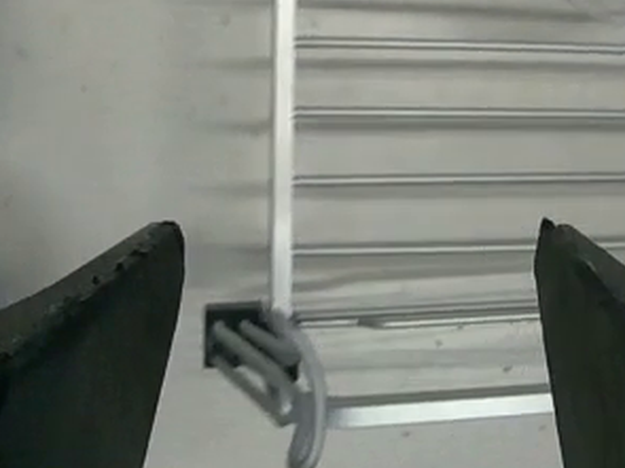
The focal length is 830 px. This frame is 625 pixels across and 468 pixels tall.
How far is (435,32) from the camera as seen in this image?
32.6cm

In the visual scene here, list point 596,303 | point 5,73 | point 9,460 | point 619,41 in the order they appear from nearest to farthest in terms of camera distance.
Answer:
point 9,460 < point 596,303 < point 5,73 < point 619,41

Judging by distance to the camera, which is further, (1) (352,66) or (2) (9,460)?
(1) (352,66)

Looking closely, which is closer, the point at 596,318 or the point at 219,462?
the point at 596,318

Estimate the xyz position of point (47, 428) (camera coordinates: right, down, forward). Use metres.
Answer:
(-0.030, 0.022, 0.100)

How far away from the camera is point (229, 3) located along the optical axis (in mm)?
315

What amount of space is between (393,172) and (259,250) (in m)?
0.062

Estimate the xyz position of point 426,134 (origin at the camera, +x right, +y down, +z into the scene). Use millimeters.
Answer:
(47, -41, 333)

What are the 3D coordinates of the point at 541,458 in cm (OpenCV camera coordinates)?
(10.0, 9.7, 36.2)

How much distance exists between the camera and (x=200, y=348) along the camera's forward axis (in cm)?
33.6

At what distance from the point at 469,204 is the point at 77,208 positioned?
0.505 ft

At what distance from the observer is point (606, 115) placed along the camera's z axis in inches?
13.35

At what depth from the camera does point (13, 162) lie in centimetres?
31.6

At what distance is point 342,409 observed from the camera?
0.245 metres

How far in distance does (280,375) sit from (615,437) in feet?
0.437

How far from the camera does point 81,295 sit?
115 millimetres

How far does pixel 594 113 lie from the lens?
13.33 inches

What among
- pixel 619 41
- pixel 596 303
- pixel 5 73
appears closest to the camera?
pixel 596 303

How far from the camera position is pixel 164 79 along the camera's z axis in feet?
1.040

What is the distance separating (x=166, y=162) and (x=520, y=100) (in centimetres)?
14.5

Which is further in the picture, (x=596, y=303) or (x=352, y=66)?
(x=352, y=66)

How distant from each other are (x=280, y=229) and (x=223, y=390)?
0.104 m

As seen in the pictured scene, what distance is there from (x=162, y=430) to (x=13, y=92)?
0.464 feet
